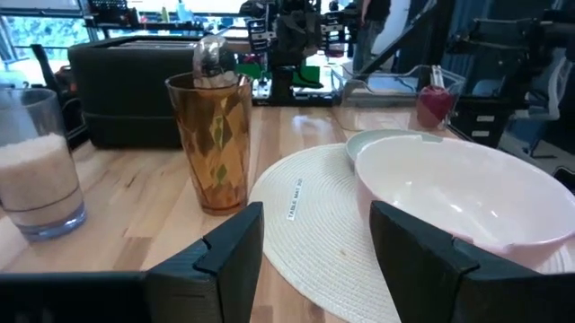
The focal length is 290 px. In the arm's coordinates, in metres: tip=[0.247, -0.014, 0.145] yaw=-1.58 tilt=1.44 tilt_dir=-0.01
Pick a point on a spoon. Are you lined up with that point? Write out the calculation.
Spoon: at (214, 58)
Spot straight below the gripper: below the picture
Offset right in the picture ≈ -0.084 m
Offset up in the picture ≈ 0.201 m
Picture right, in the arm's axes = (cos(yaw), sin(yaw)) = (cos(-1.58), sin(-1.58)) = (-0.009, -1.000)
Picture up, in the arm's axes = (-sin(yaw), cos(yaw)) = (1.000, -0.009)
Move = offset right · picture right + offset up · picture up = -0.084 · (-0.009, -1.000) + 0.201 · (1.000, -0.009) = (0.202, 0.082) m
New position = tip + move = (0.247, -0.014) + (0.202, 0.082) = (0.449, 0.068) m
Distance to move = √(0.202² + 0.082²) = 0.218 m
Lined up (within 0.02 m)? 0.218 ≥ 0.02, so no
